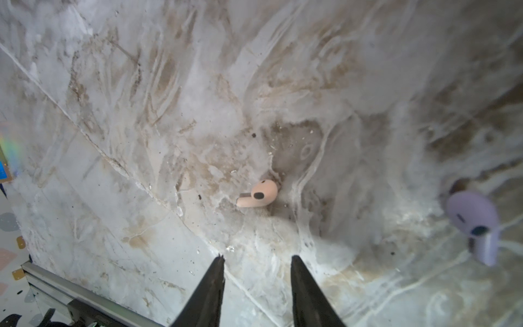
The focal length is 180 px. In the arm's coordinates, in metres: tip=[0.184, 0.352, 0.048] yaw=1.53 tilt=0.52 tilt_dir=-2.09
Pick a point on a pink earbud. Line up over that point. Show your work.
Pink earbud: at (259, 195)
Spot straight below the gripper: (276, 232)
Error right in the picture: about -0.011 m
Error up in the picture: about 0.024 m
Picture right, in the arm's axes = (cos(yaw), sin(yaw)) = (cos(1.53), sin(1.53)) = (0.041, 0.999)
Picture up, in the arm's axes = (-sin(yaw), cos(yaw)) = (-0.999, 0.041)
Move = error right * picture right + error up * picture up = -0.011 * (0.041, 0.999) + 0.024 * (-0.999, 0.041) = (-0.024, -0.010) m
Target = tip + move = (0.184, 0.352) + (-0.024, -0.010) = (0.160, 0.342) m
Length of the move = sqrt((-0.024)^2 + (-0.010)^2) = 0.026 m
Lined up before the move (within 0.02 m)? 0.026 >= 0.02, so no
